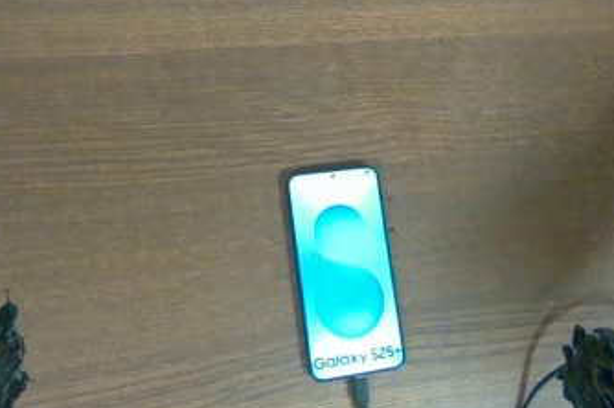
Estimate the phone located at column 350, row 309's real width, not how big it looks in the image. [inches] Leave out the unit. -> 2.9
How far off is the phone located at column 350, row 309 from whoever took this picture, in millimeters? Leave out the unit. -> 461
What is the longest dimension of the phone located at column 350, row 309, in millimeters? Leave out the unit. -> 160
